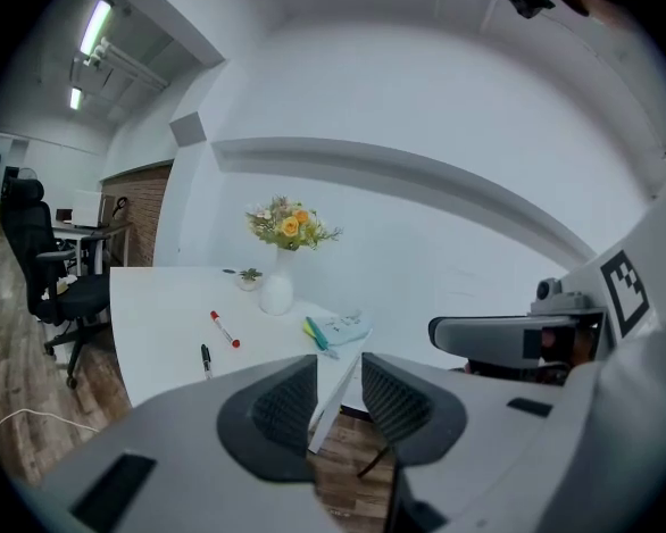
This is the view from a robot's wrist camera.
Question: Is the camera more than 20 centimetres away from the pouch at (338, 327)?
Options: No | Yes
Answer: Yes

Question: From where this photo was taken, how far away is the black pen at (206, 357)?
Options: 41.6 centimetres | 72.2 centimetres | 24.0 centimetres | 13.8 centimetres
Answer: 24.0 centimetres

Question: For this image, determine the depth of the red pen at (224, 332).
Options: 32.4 centimetres | 21.1 centimetres | 49.7 centimetres
Answer: 32.4 centimetres

Question: how far apart the black pen at (206, 357) and the pouch at (338, 327)
Options: 7.1 centimetres | 14.7 centimetres | 64.0 centimetres | 30.7 centimetres
Answer: 30.7 centimetres

Question: Check: the spot at pixel (234, 298) nearer than 100 centimetres to camera?
Options: Yes | No
Answer: Yes

Question: How far from the camera would you say the spot at pixel (459, 210) is?
Options: 133.7 centimetres | 486.9 centimetres | 70.1 centimetres | 255.1 centimetres
Answer: 70.1 centimetres

Question: Which of these is closer to the viewer: the spot at pixel (255, 263) or the spot at pixel (364, 215)?
Options: the spot at pixel (364, 215) | the spot at pixel (255, 263)
Answer: the spot at pixel (364, 215)

Question: What depth does the camera see the spot at pixel (354, 299) at?
Options: 30.1 centimetres | 50.1 centimetres | 139.2 centimetres | 83.5 centimetres
Answer: 83.5 centimetres

